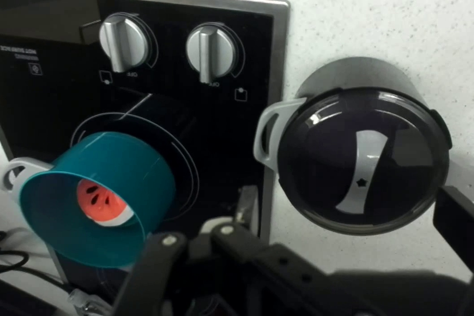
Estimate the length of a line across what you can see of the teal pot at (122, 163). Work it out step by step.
Real span ~ 13.4 cm
Opposite edges: (57, 252), (136, 138)
Span in pixels = sqrt((136 - 57)**2 + (252 - 138)**2) = 139 px
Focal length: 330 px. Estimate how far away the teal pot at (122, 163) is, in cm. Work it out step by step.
Distance = focal length * real span / span in pixels = 330 * 13.4 / 139 = 31.8 cm
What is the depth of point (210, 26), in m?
0.260
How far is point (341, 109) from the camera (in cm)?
19.8
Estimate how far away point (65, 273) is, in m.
0.475
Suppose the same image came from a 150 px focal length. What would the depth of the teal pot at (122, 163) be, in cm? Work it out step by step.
Distance = focal length * real span / span in pixels = 150 * 13.4 / 139 = 14.5 cm
